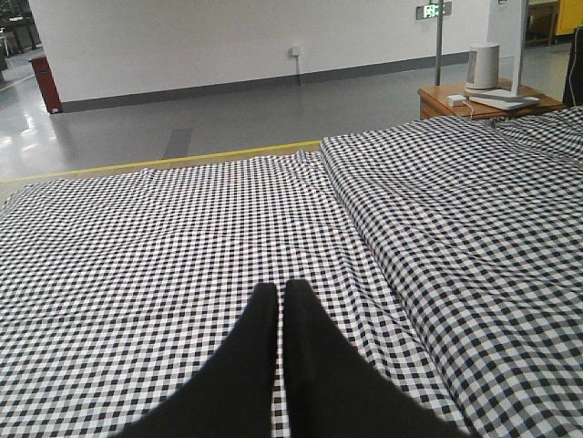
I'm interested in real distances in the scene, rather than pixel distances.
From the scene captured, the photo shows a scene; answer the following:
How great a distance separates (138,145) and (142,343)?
9.244 feet

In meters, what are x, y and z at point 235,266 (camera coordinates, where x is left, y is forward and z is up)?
(0.094, 0.928, -0.137)

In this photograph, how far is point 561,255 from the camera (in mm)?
712

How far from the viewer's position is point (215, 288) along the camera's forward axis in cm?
86.9

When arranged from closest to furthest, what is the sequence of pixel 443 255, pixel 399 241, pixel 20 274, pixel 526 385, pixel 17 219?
pixel 526 385 < pixel 443 255 < pixel 399 241 < pixel 20 274 < pixel 17 219

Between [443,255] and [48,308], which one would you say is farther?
[48,308]

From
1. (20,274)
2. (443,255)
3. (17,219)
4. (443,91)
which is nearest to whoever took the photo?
(443,255)

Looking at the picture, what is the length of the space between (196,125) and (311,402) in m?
3.718

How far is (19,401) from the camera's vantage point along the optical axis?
67.6 centimetres

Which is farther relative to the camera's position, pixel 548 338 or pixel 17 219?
pixel 17 219

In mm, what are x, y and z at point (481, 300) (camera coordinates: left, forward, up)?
(-285, 645, -142)

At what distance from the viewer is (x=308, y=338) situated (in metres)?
0.092

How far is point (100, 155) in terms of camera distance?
326.4cm

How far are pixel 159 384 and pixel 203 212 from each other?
55.6cm

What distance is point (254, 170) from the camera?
140.1 cm

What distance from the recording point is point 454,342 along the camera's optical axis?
1.996 feet

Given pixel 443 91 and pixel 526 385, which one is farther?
pixel 443 91

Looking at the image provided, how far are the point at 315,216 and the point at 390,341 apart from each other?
43.4 centimetres

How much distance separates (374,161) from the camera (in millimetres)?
1202

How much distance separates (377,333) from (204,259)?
413 mm

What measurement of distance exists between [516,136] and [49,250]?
4.174 feet

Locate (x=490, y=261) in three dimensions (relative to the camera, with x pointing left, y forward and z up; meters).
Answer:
(-0.340, 0.736, -0.099)

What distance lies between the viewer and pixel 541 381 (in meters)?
0.514
